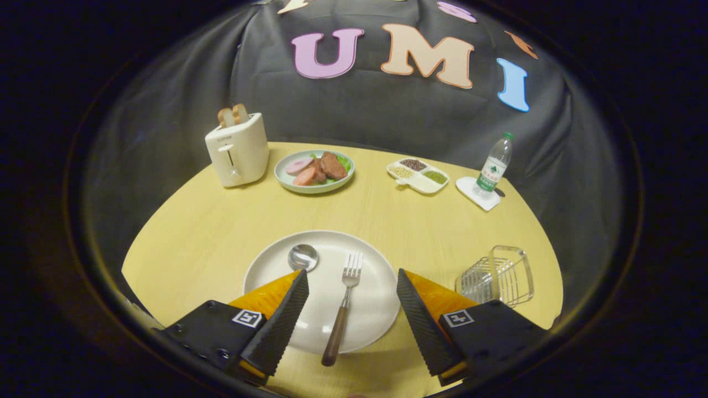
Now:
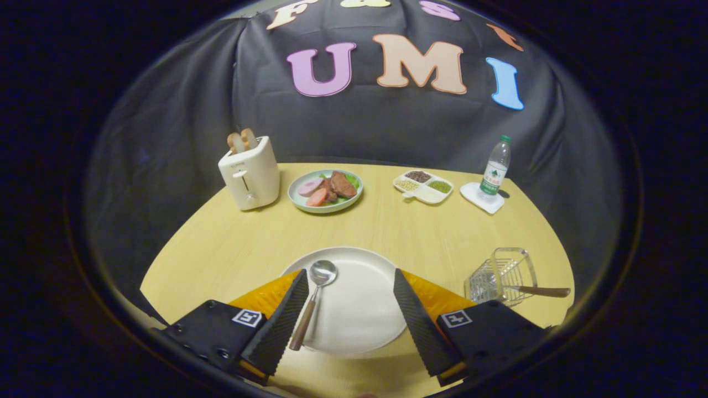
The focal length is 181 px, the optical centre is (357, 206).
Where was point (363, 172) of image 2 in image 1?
[356, 155]
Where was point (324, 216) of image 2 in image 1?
[310, 197]
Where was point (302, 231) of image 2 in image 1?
[285, 212]
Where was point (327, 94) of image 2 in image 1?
[328, 77]
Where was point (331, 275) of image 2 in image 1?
[311, 262]
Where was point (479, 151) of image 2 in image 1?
[478, 147]
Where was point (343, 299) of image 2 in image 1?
[323, 289]
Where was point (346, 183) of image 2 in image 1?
[337, 164]
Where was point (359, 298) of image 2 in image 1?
[341, 289]
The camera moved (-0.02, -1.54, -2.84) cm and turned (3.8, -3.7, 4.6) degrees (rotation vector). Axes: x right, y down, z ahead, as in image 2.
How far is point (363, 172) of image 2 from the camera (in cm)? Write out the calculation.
Same point in image 1: (356, 155)
Lens distortion: too large to triangulate
Depth ≈ 61.0 cm
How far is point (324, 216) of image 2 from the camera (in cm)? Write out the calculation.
Same point in image 1: (310, 197)
Lens distortion: small
Without the rotation = (310, 197) rotated by (-3.8, 3.7, -4.6) degrees = (322, 212)
Parallax in y = 212 - 216 = -4 px, too small to triangulate
Depth ≈ 43.4 cm
